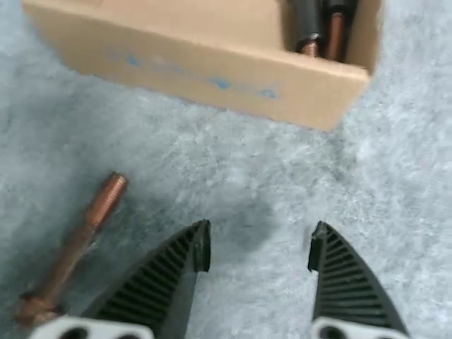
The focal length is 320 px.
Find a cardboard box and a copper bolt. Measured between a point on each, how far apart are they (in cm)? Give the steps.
Cardboard box: pixel (219, 53), depth ≈ 13.3 cm
Copper bolt: pixel (38, 308), depth ≈ 13.4 cm
Offset across the image ≈ 13.2 cm
Depth offset = 13.4 − 13.3 = 0.1 cm
Straight-line distance = √(offset across the image² + depth offset²) = √(13.2² + 0.1²) = 13.2 cm
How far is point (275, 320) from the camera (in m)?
0.14
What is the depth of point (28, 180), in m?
0.16
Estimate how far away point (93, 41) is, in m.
0.15
